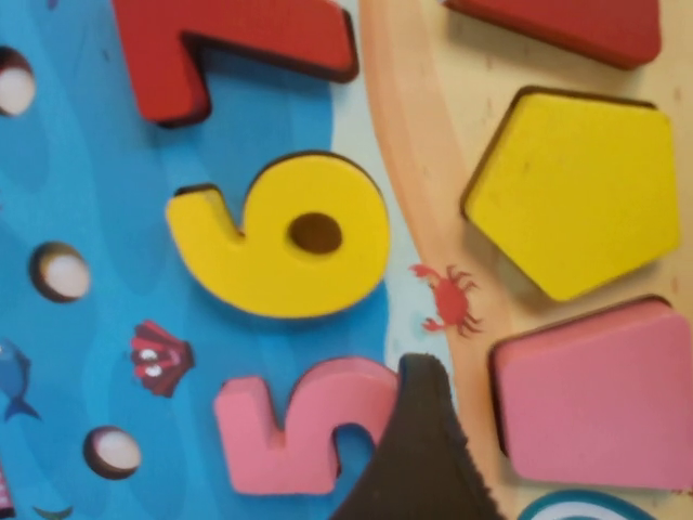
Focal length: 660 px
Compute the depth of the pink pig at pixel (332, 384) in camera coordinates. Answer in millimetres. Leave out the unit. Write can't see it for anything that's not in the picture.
can't see it
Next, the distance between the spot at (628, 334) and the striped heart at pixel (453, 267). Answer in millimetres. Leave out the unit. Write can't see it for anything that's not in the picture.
can't see it
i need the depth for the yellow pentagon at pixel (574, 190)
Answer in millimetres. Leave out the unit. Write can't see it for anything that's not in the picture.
111
